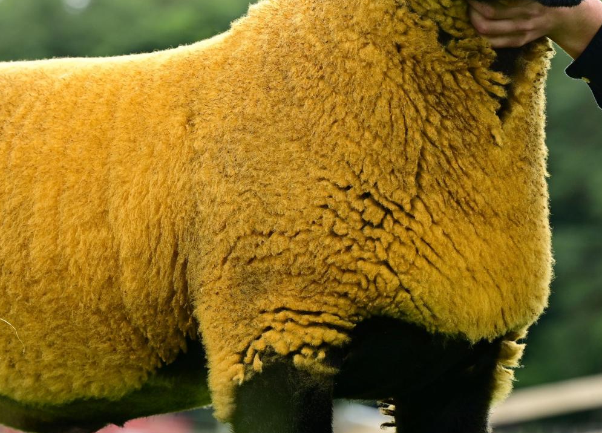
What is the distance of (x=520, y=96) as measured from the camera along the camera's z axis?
4.28 m

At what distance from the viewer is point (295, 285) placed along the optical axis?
12.9ft

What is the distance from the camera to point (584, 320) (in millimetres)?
44504

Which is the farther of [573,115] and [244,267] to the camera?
[573,115]

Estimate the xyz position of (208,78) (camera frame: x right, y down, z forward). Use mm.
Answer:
(-282, -419, 4342)

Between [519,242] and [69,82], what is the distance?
4.93 ft

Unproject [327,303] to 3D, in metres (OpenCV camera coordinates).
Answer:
(0.07, 0.24, 3.91)

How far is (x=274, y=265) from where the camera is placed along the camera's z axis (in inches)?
156

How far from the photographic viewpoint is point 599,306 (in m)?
44.6

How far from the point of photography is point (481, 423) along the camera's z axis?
439 centimetres

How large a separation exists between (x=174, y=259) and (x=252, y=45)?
714 millimetres

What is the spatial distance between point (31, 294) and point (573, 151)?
4303cm

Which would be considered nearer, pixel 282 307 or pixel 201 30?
pixel 282 307

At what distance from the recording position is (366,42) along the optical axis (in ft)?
13.9

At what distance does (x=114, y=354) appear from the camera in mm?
4305

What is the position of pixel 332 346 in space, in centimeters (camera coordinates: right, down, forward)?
(8, 36, 393)

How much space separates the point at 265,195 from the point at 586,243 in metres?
42.2

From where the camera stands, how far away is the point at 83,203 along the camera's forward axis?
169 inches

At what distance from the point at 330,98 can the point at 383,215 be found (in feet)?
1.33

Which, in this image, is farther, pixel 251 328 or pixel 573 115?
pixel 573 115

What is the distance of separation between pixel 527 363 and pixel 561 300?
2253 mm
